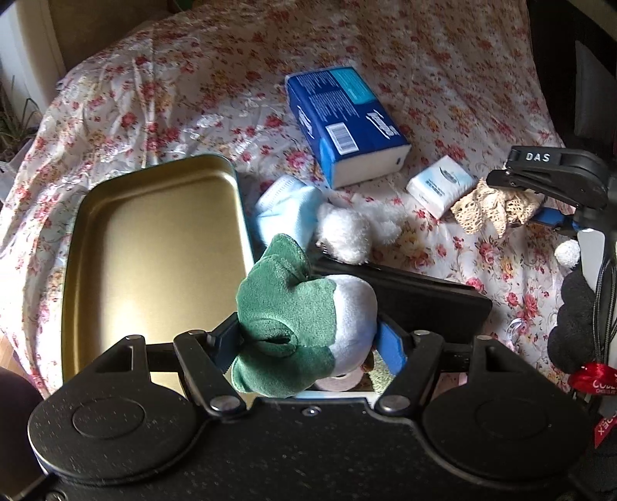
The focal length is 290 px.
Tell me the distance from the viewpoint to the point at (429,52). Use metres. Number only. 0.488
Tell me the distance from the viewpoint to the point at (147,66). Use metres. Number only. 0.303
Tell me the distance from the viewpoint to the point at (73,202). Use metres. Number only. 0.281
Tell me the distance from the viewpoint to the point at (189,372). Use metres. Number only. 0.072
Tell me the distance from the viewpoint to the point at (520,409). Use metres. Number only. 0.047
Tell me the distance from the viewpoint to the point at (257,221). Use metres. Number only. 0.270
